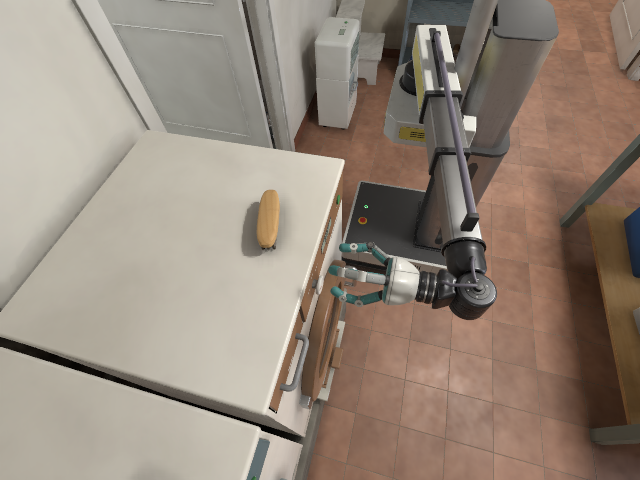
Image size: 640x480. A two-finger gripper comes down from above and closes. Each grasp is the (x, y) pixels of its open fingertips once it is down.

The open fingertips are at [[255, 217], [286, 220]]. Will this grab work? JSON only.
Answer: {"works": true}

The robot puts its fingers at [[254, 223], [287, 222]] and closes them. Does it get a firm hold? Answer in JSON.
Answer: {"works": true}

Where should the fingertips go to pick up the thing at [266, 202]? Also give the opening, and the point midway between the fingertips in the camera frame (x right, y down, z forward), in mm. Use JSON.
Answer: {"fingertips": [[255, 223], [284, 223]], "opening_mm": 65, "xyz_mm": [-110, -37, 739]}

